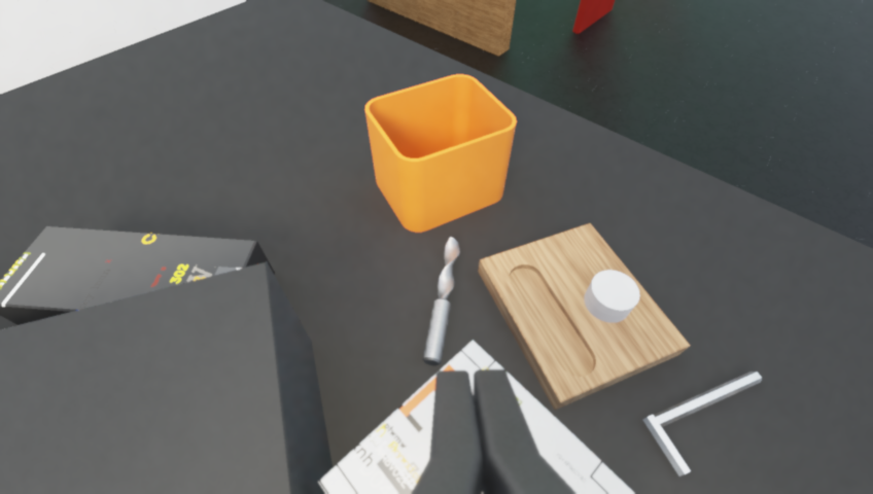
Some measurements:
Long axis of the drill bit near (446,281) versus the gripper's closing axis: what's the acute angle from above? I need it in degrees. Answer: ~79 degrees
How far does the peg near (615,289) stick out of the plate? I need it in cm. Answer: ~1.2cm
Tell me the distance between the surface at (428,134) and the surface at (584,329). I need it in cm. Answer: ~15.0cm
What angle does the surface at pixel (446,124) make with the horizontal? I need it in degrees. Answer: ~90 degrees
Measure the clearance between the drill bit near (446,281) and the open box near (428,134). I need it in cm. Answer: ~1.6cm
